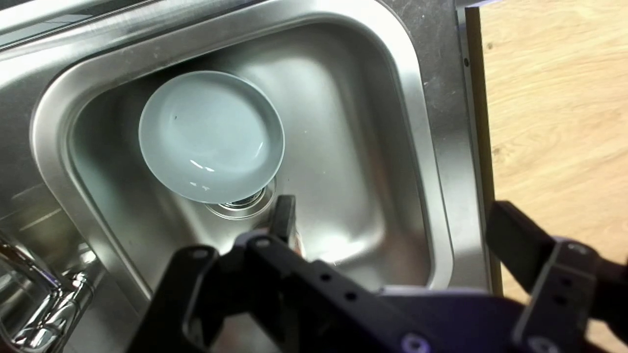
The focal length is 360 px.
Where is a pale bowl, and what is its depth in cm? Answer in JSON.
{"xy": [210, 137], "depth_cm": 52.4}
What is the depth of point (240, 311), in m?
0.118
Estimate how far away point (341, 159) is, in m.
0.563
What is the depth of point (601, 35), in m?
0.491
